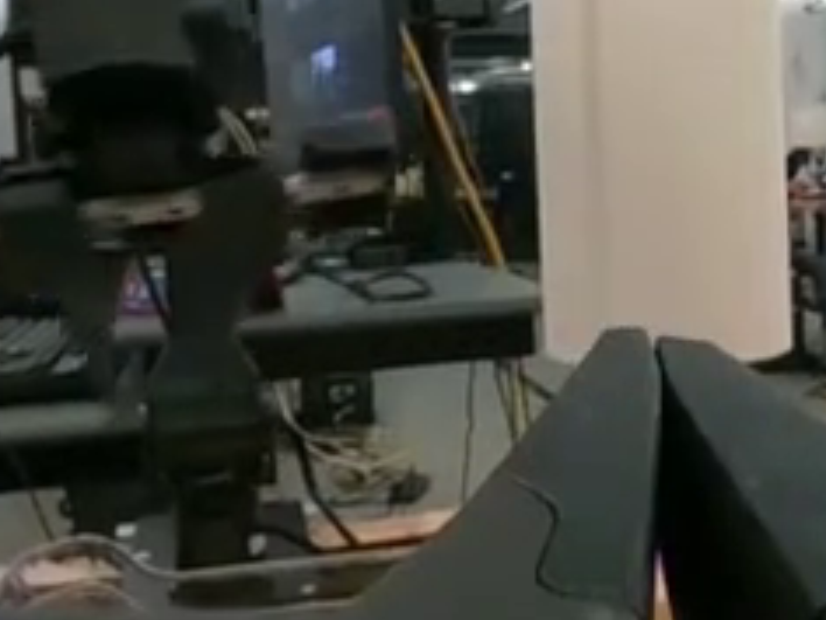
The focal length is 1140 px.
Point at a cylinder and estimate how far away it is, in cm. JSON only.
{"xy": [659, 148], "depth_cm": 64.7}
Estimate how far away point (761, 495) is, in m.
0.072
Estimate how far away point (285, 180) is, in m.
0.436
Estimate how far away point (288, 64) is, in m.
1.461
